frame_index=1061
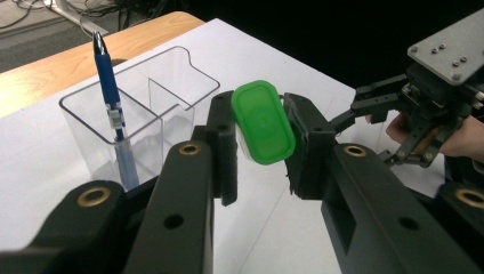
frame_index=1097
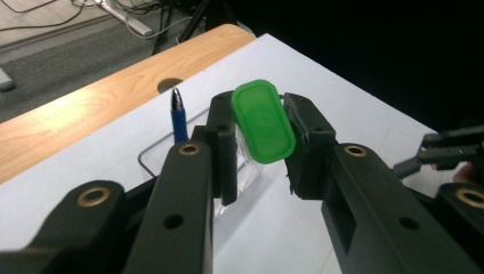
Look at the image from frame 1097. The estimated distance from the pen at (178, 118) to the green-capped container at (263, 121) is 4.3 inches.
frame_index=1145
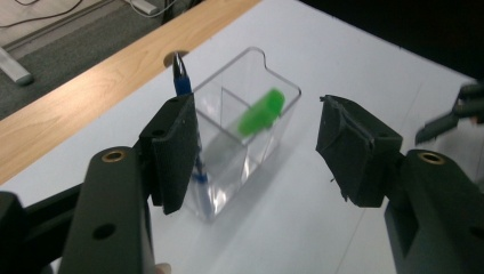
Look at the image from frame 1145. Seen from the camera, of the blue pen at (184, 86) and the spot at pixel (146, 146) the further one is the blue pen at (184, 86).
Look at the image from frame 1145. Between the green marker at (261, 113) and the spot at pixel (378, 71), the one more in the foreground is the green marker at (261, 113).
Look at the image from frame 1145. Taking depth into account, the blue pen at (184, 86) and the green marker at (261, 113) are 2.3 inches apart.
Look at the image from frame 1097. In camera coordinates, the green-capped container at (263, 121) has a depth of 3.7 inches.
